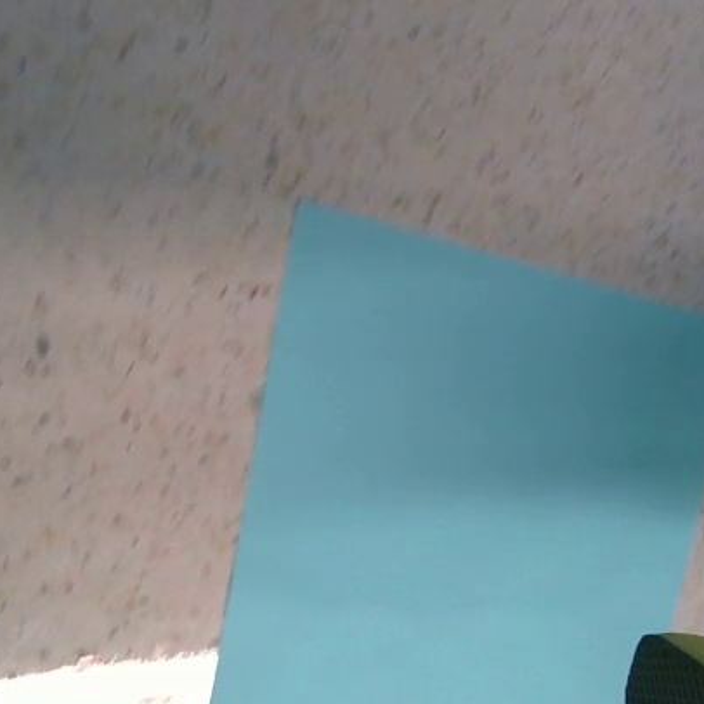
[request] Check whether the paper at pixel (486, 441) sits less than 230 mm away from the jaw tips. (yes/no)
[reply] Yes
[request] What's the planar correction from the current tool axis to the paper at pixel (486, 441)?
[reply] Right by 63 mm, down by 42 mm
